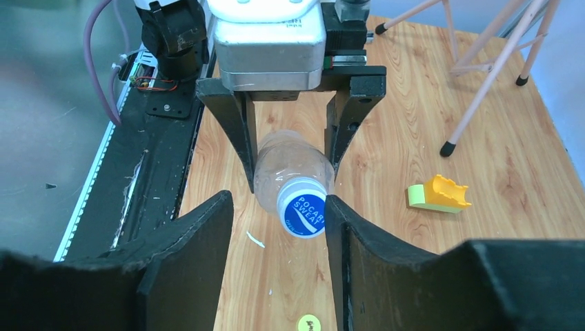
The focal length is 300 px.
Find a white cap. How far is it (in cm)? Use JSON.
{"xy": [303, 193], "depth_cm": 15.9}
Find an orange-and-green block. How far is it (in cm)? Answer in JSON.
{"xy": [437, 196], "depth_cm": 42.6}
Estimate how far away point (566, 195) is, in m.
0.531
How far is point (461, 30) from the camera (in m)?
0.750
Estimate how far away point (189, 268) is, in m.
0.086
